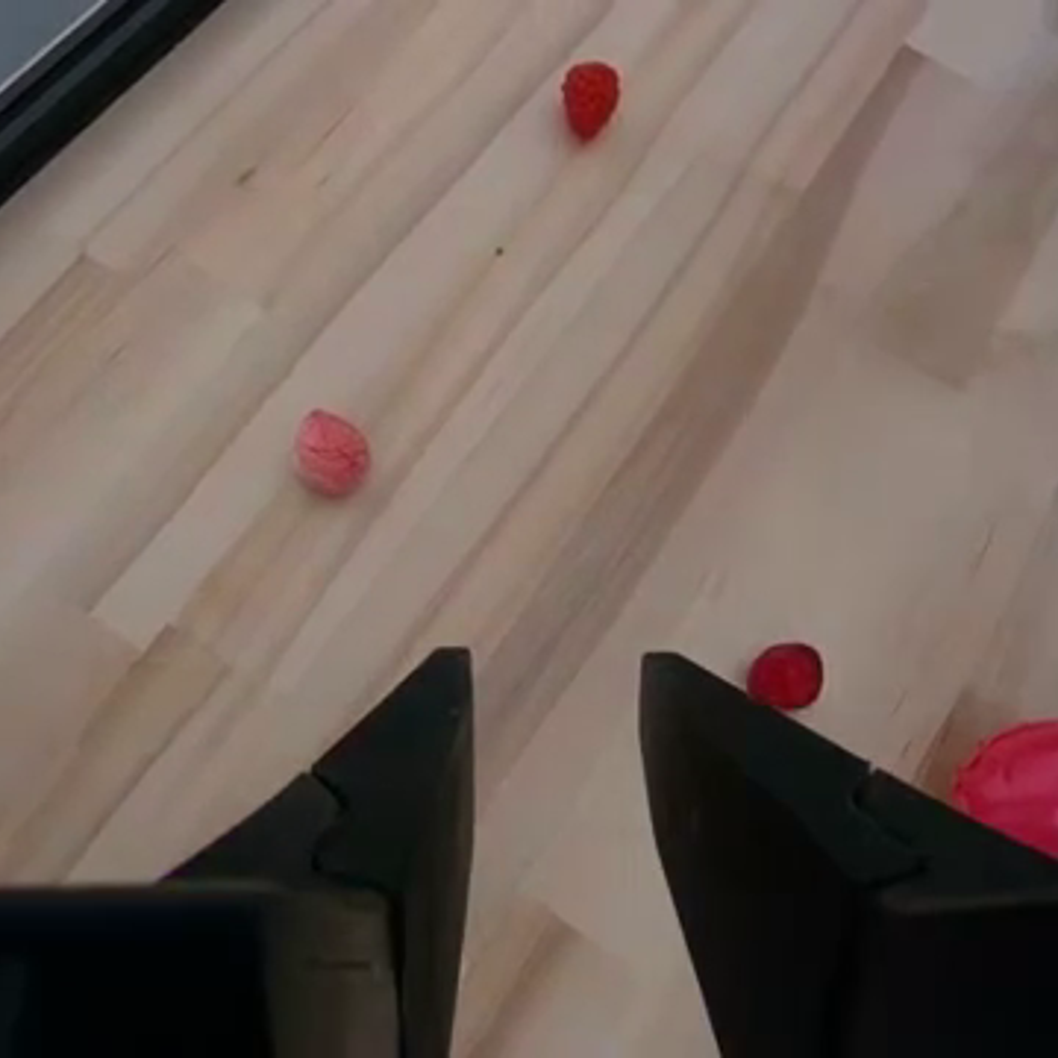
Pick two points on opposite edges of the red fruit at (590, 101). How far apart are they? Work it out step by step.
True size ≈ 2.9 cm
Opposite edges: (590, 63), (590, 139)
Size in pixels = 139 - 63 = 76 px
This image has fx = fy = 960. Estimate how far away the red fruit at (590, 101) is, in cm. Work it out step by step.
Distance from the camera = focal length × true size / size in pixels = 960 × 2.9 / 76 = 36.6 cm
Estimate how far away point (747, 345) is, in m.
0.361
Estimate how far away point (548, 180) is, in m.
0.382
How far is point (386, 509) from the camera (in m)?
0.328
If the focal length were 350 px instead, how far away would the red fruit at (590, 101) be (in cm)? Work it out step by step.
Distance from the camera = focal length × true size / size in pixels = 350 × 2.9 / 76 = 13.4 cm
